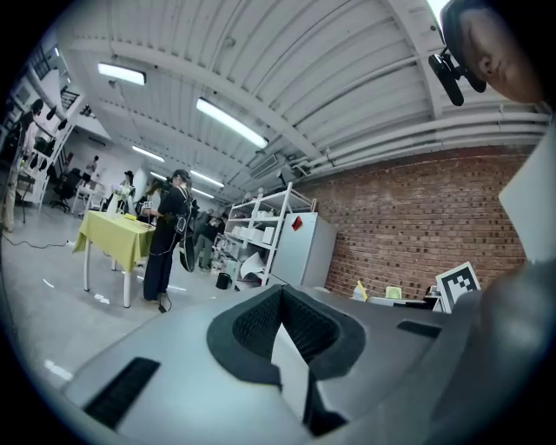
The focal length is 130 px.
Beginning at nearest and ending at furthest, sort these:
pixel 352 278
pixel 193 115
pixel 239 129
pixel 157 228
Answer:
pixel 157 228 → pixel 352 278 → pixel 239 129 → pixel 193 115

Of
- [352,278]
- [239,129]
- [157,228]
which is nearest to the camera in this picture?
[157,228]

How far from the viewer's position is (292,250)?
5.053 feet

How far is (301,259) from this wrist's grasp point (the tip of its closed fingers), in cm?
136.4

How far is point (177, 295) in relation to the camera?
139.0cm

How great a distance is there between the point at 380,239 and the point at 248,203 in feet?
8.851

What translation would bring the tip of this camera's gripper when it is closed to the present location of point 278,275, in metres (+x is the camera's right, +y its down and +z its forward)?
(-0.032, 0.627, 1.460)

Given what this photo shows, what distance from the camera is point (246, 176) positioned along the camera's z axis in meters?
4.071

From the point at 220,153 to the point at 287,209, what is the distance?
2.448 metres

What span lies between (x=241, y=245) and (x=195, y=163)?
11.827 feet

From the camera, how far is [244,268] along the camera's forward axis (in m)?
1.937

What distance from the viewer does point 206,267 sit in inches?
112.13

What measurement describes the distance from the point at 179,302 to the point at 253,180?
12.452 feet

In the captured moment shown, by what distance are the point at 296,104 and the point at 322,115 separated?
404 millimetres

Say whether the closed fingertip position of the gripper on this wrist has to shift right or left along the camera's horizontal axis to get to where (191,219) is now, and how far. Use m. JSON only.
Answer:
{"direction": "left", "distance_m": 1.045}

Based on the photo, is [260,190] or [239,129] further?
[260,190]

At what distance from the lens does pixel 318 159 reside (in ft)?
6.549

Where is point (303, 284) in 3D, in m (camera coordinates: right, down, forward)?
(0.253, 0.688, 1.341)

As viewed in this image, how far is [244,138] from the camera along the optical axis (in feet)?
8.004

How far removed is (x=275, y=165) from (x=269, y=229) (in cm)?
147.8

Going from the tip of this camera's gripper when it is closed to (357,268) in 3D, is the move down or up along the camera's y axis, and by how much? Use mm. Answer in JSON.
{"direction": "down", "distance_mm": 536}

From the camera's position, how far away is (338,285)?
60.99 inches

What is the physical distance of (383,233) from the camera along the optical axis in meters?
1.335

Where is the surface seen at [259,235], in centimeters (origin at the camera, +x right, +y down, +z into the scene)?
(-37.3, 24.3, 231.0)

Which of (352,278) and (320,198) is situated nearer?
(352,278)

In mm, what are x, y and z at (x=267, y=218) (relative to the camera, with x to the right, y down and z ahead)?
(-219, -48, 2166)

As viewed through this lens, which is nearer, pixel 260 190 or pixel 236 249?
pixel 236 249
